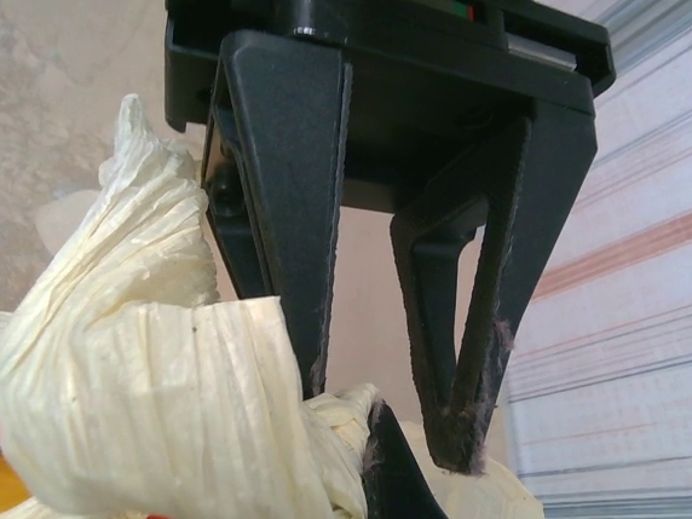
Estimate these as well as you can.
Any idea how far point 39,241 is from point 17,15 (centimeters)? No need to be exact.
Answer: 19 centimeters
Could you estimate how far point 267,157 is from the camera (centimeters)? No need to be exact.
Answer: 8 centimeters
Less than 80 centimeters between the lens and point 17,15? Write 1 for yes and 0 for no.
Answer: 1
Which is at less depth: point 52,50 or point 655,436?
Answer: point 52,50
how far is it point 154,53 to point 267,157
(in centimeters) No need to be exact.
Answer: 44 centimeters
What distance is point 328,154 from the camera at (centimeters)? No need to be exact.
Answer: 8 centimeters
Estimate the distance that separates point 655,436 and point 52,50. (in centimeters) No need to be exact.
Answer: 64 centimeters
